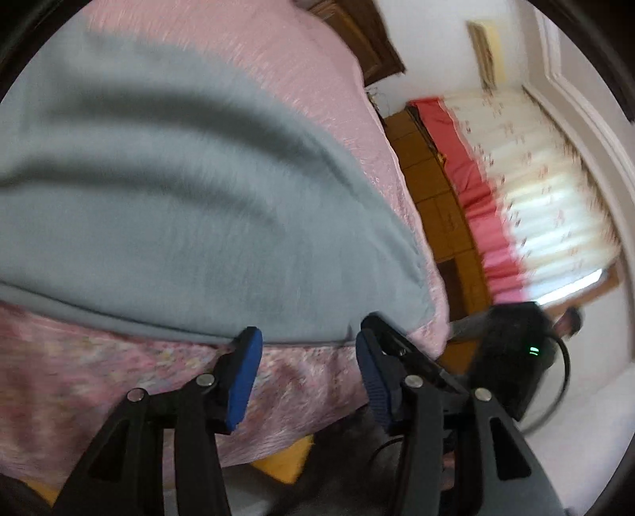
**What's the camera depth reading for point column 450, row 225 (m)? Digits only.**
1.70

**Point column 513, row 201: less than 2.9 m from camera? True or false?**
True

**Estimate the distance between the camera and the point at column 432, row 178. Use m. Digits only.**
1.82

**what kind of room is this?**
It looks like a bedroom with wooden furniture and a curtained window.

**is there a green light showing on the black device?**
yes, a small one

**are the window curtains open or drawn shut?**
mostly drawn shut

